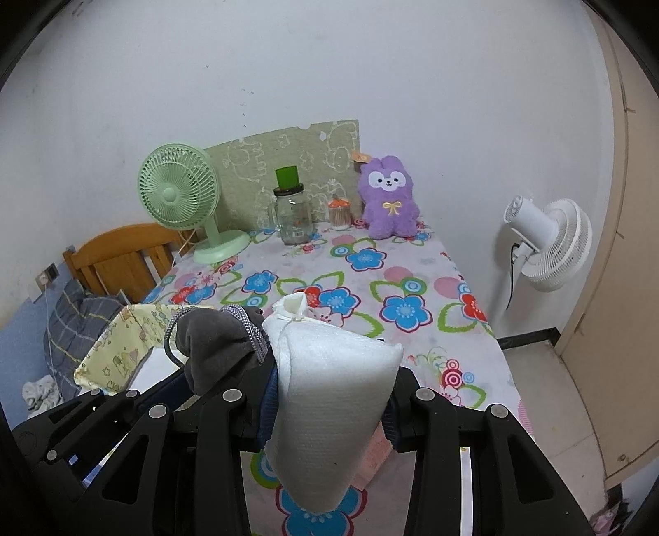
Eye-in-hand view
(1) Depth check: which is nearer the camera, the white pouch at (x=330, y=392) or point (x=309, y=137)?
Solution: the white pouch at (x=330, y=392)
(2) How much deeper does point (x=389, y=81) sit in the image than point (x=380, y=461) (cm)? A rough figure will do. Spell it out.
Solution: twenty-nine centimetres
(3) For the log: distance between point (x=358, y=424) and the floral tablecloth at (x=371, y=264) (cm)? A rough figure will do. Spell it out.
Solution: forty-four centimetres
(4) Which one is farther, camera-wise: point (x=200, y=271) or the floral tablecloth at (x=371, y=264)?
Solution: point (x=200, y=271)
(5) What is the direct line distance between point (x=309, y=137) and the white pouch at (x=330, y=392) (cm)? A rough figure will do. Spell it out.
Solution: sixty-seven centimetres
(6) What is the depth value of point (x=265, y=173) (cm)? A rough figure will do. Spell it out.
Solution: sixty-six centimetres
